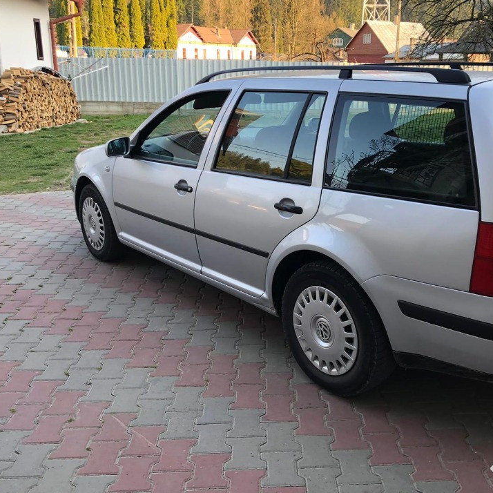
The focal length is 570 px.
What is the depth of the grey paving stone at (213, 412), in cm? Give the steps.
Edges: (196, 421), (231, 421)
Real size ≈ 19.4 cm
Apparent size = 231 - 196 = 35 px
Distance = focal length × real size / apparent size = 570 × 19.4 / 35 = 315.9 cm
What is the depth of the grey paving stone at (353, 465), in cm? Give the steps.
Edges: (335, 479), (379, 479)
Real size ≈ 20.2 cm
Apparent size = 379 - 335 = 44 px
Distance = focal length × real size / apparent size = 570 × 20.2 / 44 = 261.7 cm
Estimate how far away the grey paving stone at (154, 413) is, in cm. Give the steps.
Edges: (134, 419), (170, 419)
Real size ≈ 19.2 cm
Apparent size = 170 - 134 = 36 px
Distance = focal length × real size / apparent size = 570 × 19.2 / 36 = 304.0 cm
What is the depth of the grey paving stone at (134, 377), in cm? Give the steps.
Edges: (121, 378), (150, 378)
Real size ≈ 17.4 cm
Apparent size = 150 - 121 = 29 px
Distance = focal length × real size / apparent size = 570 × 17.4 / 29 = 342.0 cm
